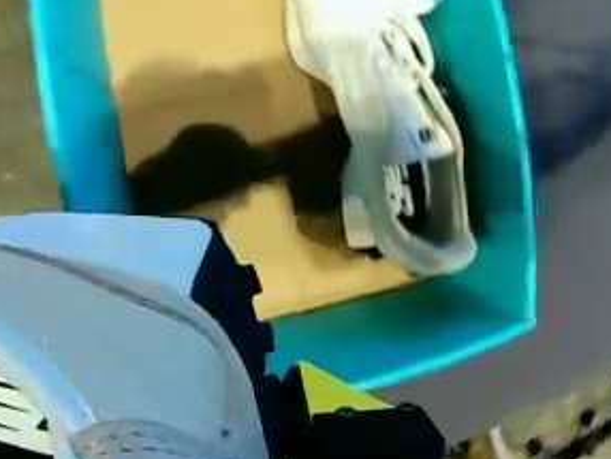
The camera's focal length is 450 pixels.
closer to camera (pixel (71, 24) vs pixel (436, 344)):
pixel (71, 24)
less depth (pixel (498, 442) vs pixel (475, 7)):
pixel (475, 7)
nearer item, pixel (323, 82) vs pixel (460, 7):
pixel (460, 7)
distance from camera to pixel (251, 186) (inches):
15.3
